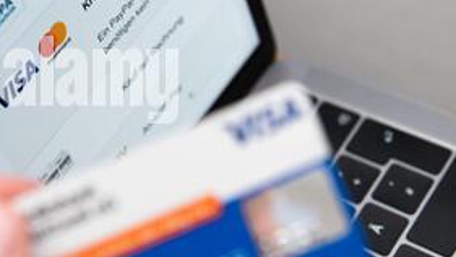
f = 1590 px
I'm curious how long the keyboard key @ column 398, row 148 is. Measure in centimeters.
I make the keyboard key @ column 398, row 148 about 2.5 cm.
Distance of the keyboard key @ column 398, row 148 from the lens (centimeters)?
Roughly 41.5 cm.
